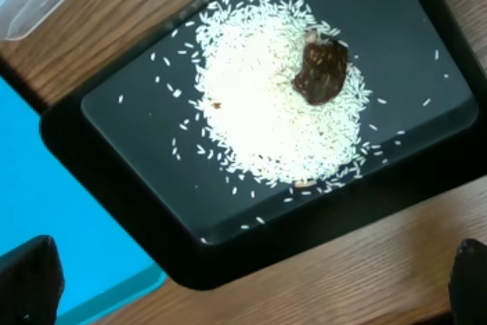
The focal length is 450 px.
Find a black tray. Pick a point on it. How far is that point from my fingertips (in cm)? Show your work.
Where the fingertips would meet: at (252, 262), depth ≈ 9.5 cm
Black tray: at (216, 233), depth ≈ 38.3 cm
Forward = object depth − fingertip depth = 38.3 − 9.5 = 28.8 cm
Right of the fingertips ≈ -3.1 cm
Down from the fingertips ≈ 8.0 cm
Total distance = √(forward² + right² + down²) = √(28.8² + (-3.1)² + 8.0²) = 30.1 cm
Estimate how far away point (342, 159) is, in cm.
32.9
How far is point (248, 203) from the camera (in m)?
0.363
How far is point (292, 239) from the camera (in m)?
0.344
